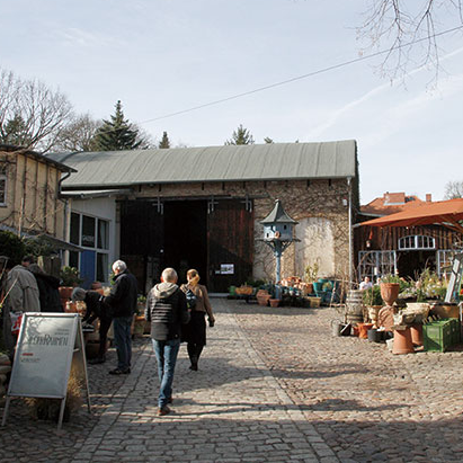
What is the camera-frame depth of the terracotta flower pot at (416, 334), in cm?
1028.1
